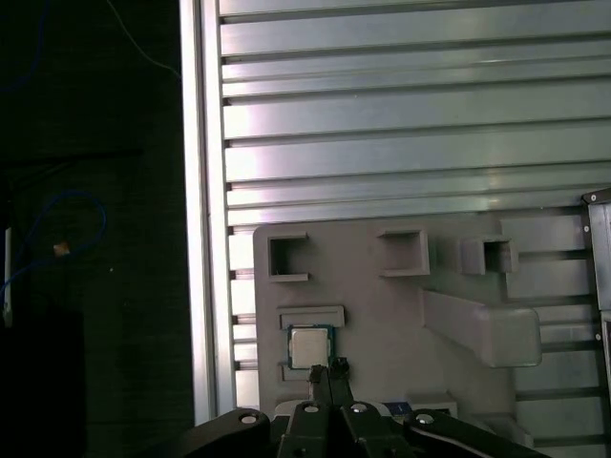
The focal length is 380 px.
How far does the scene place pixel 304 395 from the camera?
1.052 feet

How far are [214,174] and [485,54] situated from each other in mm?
274

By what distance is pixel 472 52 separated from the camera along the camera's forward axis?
0.35 metres

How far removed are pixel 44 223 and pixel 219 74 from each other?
3.852 ft

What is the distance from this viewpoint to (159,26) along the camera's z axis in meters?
1.26

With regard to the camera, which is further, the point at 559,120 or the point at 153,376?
the point at 153,376

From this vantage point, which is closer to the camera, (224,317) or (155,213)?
(224,317)

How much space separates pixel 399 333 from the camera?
32.6cm

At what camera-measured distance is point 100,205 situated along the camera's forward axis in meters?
1.23

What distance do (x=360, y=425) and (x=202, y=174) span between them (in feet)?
0.95

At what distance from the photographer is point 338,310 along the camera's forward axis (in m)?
0.32

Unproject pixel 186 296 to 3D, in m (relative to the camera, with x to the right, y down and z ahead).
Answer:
(-0.372, 0.197, 1.197)

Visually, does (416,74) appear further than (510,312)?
Yes

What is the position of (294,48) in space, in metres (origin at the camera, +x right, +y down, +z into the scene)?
(-0.009, -0.175, 0.353)

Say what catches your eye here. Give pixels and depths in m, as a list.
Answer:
- cpu (307, 344): 0.314 m

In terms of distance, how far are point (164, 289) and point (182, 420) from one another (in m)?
0.41

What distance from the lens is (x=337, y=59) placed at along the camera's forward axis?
352mm

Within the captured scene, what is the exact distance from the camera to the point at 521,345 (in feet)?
0.61
